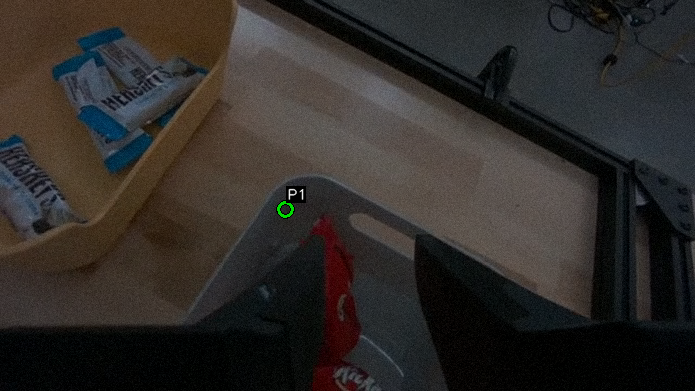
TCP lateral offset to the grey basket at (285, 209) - Left by 4.2 cm.
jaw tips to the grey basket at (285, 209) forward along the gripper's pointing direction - 7.4 cm.
